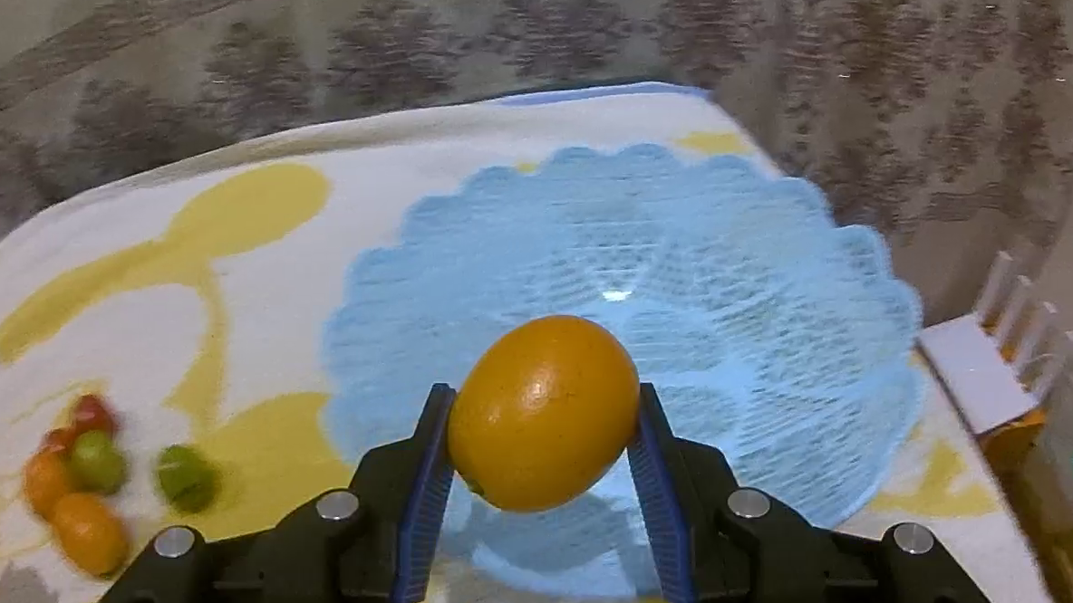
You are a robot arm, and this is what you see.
### If something struck the green tomato at (184, 474) on its right as seen in the photo, would the green tomato at (184, 474) move toward the edge or the middle of the frame?
The edge

### If the green tomato at (184, 474) were packed so it is in the same image column as the orange fruit at (542, 417), would that mean pushing it left?
No

